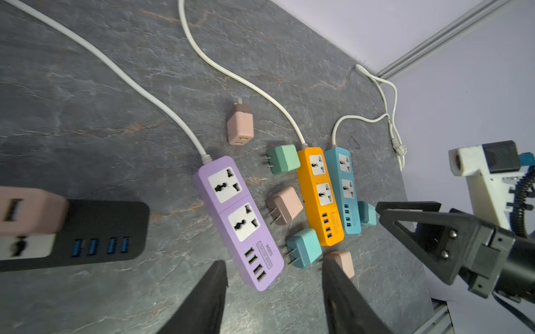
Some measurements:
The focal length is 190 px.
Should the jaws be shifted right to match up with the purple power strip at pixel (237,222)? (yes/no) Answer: no
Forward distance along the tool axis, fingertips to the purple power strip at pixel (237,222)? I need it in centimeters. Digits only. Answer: 11.7
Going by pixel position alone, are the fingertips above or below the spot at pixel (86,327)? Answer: above
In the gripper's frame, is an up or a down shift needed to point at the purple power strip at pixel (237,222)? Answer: down
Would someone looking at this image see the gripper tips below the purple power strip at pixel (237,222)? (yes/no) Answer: yes
